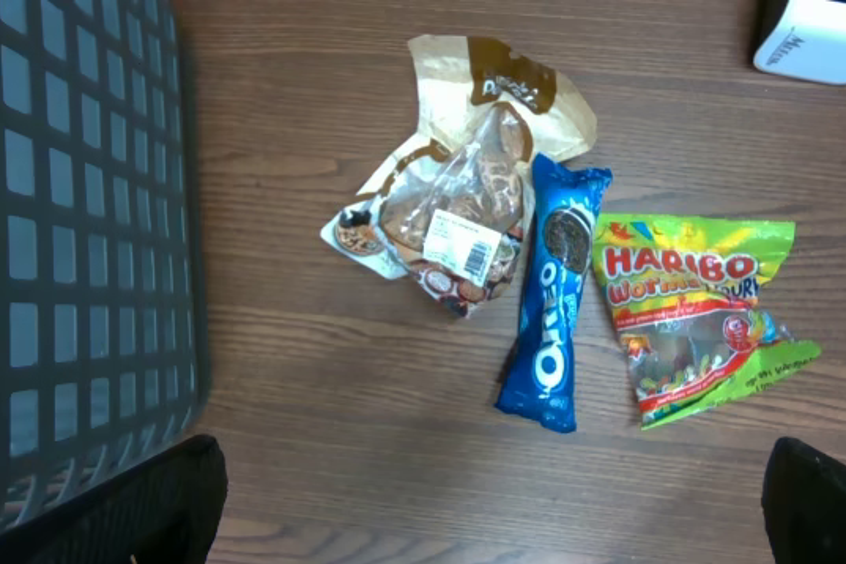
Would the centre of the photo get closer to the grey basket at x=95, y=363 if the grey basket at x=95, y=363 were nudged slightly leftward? No.
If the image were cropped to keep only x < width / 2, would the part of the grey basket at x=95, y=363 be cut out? No.
